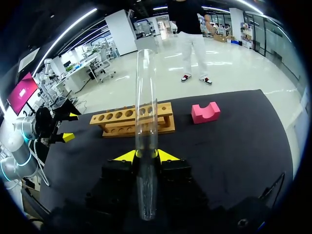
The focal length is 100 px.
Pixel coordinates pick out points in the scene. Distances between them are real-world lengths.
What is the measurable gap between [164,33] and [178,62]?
3.979 meters

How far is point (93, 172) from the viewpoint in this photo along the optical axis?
0.815ft

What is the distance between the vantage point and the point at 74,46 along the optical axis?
4275mm

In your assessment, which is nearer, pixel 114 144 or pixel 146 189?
pixel 146 189

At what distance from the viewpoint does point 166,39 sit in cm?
454.4

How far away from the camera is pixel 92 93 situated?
247.3 cm

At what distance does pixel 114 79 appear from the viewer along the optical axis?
2.604 meters

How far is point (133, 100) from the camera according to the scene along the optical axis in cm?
173.6

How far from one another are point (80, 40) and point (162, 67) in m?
6.060

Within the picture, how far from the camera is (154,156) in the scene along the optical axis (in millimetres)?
102

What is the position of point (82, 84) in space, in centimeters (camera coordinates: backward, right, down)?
(-309.1, -247.9, -106.3)

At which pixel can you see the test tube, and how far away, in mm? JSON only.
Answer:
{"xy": [147, 97], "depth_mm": 105}

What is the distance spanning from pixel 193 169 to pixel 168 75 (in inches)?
80.65

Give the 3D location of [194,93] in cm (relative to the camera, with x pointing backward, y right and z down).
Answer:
(-149.1, 69.8, -31.6)

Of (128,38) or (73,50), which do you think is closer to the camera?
(128,38)

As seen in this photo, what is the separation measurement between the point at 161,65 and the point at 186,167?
8.805ft

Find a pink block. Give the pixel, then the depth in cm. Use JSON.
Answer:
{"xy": [204, 112], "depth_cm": 27.0}

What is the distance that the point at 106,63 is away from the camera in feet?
8.942

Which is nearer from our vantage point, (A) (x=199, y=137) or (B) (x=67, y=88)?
(A) (x=199, y=137)
